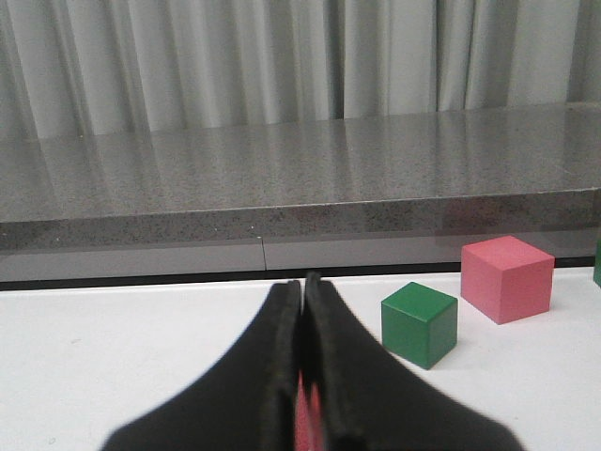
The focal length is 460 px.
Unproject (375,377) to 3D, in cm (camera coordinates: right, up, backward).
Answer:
(1.2, -2.7, -7.2)

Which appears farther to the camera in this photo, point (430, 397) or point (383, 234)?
point (383, 234)

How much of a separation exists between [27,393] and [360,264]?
1.210ft

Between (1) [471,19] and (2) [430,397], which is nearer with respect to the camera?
(2) [430,397]

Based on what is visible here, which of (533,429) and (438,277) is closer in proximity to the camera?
(533,429)

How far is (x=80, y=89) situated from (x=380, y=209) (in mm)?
974

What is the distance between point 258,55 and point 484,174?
27.62 inches

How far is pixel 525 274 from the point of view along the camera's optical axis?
441 millimetres

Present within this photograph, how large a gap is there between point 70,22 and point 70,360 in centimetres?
93.8

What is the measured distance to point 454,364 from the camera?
1.329 ft

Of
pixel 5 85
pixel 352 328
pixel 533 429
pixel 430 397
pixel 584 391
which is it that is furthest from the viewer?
pixel 5 85

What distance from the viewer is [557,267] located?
1.817 feet

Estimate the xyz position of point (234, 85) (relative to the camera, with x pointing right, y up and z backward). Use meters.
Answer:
(-0.170, 0.303, -1.172)

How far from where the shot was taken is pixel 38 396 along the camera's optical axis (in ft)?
1.356

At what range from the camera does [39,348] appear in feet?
1.584

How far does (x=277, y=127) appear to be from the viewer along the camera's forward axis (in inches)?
43.20

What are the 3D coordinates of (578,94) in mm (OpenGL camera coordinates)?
(678, 269, -1133)

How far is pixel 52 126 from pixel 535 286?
118.2 centimetres

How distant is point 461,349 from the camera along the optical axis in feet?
1.388

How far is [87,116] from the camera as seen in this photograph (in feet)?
3.970

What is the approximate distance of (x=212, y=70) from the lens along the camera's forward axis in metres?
1.122

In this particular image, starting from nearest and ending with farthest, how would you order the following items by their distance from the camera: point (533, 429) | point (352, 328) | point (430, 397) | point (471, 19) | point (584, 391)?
point (430, 397) < point (352, 328) < point (533, 429) < point (584, 391) < point (471, 19)

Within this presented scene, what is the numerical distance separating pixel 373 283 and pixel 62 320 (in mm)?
360
